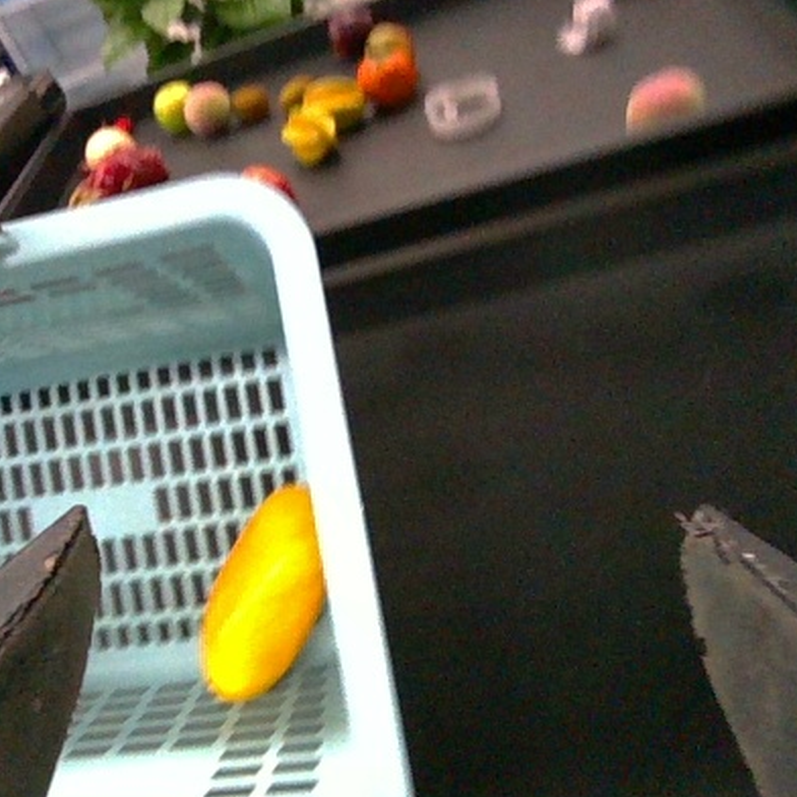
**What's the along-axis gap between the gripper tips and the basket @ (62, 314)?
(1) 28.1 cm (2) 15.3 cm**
1

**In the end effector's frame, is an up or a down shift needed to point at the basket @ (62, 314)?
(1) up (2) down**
2

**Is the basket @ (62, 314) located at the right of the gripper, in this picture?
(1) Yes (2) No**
2

